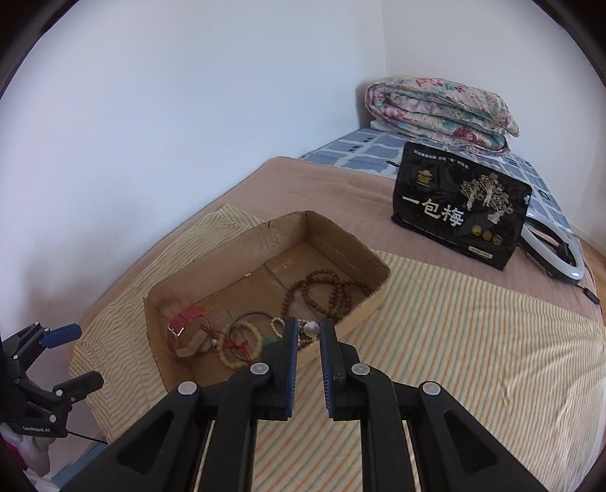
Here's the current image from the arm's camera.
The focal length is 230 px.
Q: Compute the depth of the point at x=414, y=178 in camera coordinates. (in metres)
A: About 0.339 m.
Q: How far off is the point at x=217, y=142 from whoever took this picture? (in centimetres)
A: About 47.0 cm.
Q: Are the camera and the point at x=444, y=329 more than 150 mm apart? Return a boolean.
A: True
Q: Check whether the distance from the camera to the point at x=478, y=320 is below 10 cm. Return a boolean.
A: False
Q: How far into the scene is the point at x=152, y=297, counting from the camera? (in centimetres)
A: About 24.9 cm.
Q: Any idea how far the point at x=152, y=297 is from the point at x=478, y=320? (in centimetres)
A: About 42.2 cm.
